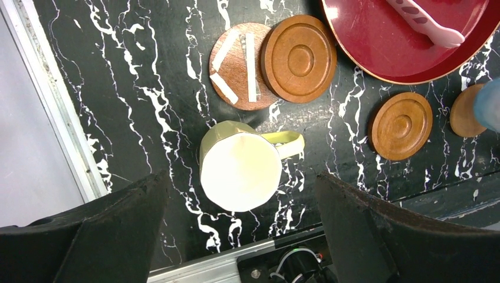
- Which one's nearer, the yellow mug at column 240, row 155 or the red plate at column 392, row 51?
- the yellow mug
